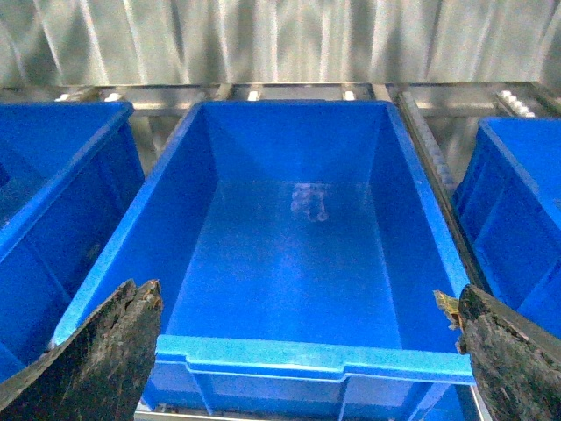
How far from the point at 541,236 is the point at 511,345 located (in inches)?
16.18

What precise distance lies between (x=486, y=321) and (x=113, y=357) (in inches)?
3.46

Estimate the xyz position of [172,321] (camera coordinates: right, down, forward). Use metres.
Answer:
(-0.152, 0.149, 0.486)

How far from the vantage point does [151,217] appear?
0.44 metres

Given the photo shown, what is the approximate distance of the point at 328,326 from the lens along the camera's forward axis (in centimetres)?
47.6

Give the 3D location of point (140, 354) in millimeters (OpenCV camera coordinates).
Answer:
(-36, 36, 88)

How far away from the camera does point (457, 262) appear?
34.2cm

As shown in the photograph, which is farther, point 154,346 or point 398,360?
point 398,360

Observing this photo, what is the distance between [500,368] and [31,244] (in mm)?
475

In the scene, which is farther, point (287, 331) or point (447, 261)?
point (287, 331)

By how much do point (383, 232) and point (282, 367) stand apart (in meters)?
0.38

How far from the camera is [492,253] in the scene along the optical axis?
0.50 metres

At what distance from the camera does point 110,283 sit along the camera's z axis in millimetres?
345

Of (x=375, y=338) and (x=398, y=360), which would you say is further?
(x=375, y=338)

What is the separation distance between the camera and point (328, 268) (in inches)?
21.91

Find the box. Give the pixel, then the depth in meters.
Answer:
(316,358), 0.257 meters

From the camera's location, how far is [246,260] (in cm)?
57.5

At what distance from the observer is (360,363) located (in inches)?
9.99
